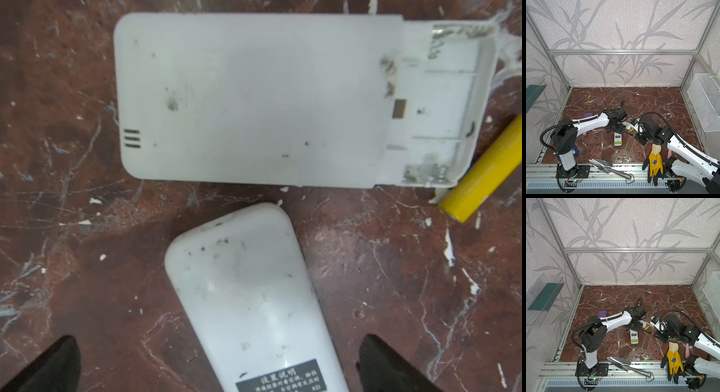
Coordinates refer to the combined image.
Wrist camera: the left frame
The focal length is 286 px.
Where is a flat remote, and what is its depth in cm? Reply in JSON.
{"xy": [252, 100], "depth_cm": 9.6}
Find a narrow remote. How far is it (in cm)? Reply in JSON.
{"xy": [257, 311], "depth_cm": 11.8}
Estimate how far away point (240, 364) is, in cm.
12.5
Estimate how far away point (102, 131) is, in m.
0.118
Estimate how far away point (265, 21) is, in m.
0.091
